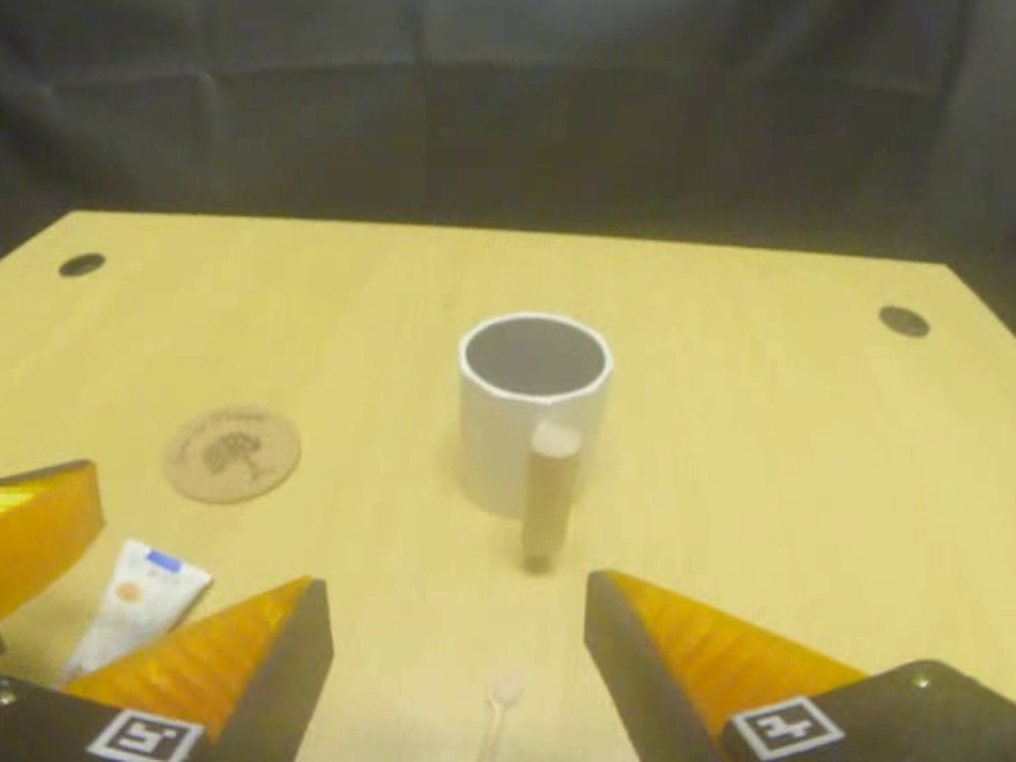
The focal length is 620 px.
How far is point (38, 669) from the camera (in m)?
0.20
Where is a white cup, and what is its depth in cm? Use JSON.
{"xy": [530, 358], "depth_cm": 35.8}
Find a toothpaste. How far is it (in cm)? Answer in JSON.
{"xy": [149, 596], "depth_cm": 25.7}
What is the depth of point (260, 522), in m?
0.31
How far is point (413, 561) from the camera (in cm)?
29.4
